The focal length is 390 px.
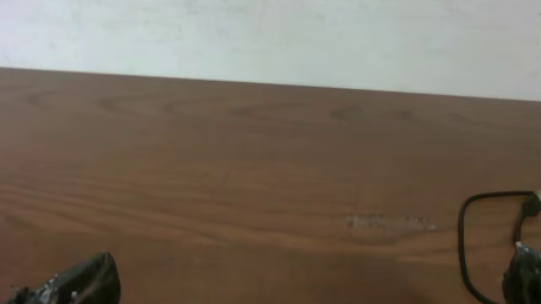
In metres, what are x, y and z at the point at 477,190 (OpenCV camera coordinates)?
(0.217, 0.040, 0.383)

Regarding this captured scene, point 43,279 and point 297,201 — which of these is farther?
point 297,201

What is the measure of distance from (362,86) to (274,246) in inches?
14.03

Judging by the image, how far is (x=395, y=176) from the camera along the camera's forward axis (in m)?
0.41

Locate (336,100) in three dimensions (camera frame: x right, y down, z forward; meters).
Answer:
(0.100, -0.077, 0.572)

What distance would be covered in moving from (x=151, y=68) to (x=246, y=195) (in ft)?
1.19

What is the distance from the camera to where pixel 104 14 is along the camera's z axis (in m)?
0.62

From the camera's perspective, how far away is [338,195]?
38.3 cm

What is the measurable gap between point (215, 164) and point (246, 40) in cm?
24.6

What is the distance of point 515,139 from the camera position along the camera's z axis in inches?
18.53

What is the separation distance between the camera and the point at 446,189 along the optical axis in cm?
38.7

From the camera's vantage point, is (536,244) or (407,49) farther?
(407,49)

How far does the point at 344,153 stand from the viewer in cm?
44.7

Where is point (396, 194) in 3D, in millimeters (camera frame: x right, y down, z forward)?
(129, 43, 383)

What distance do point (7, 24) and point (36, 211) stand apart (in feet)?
1.43

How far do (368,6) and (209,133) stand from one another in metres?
0.29

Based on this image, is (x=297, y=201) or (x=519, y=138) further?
(x=519, y=138)

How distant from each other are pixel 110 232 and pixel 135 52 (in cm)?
37.9

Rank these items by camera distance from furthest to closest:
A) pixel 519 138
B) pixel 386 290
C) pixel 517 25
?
pixel 517 25 → pixel 519 138 → pixel 386 290

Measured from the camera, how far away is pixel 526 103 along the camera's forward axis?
0.56 meters

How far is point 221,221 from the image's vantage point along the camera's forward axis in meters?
0.36

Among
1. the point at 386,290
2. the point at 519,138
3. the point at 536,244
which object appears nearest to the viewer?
the point at 386,290

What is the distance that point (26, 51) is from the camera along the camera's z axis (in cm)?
67.5
